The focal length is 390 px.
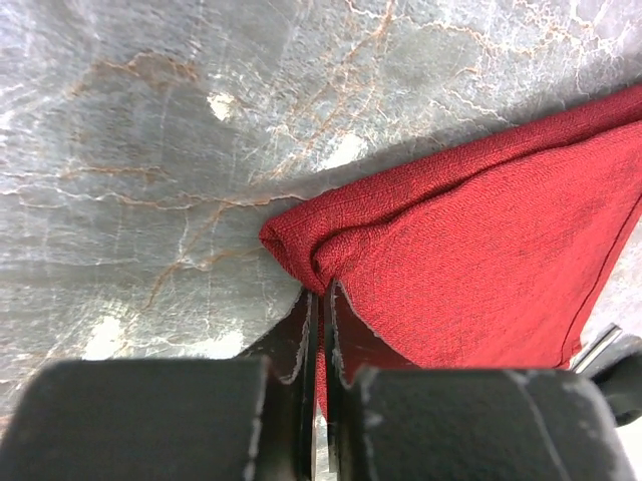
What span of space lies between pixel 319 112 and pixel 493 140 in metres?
0.075

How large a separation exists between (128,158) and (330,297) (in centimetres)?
7.0

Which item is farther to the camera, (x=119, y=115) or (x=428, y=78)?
(x=428, y=78)

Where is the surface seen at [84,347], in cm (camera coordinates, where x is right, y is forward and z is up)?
(-7.5, 12.1, -3.3)

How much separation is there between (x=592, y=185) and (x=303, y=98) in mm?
168

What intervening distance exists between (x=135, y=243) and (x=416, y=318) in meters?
0.136

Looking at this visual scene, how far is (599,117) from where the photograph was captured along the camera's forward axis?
169 millimetres

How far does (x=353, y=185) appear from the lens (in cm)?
13.4

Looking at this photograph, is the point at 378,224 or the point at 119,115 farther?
the point at 378,224

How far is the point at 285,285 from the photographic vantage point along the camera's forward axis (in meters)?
0.147

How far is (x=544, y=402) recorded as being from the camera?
3.2 cm

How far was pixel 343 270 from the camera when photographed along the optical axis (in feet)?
0.475

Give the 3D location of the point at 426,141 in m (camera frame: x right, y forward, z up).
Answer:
(0.036, 0.140, 0.036)

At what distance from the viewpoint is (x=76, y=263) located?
10.5 centimetres

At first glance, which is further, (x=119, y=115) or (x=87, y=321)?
(x=87, y=321)

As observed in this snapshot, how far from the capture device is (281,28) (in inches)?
3.82

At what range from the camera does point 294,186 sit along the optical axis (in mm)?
125
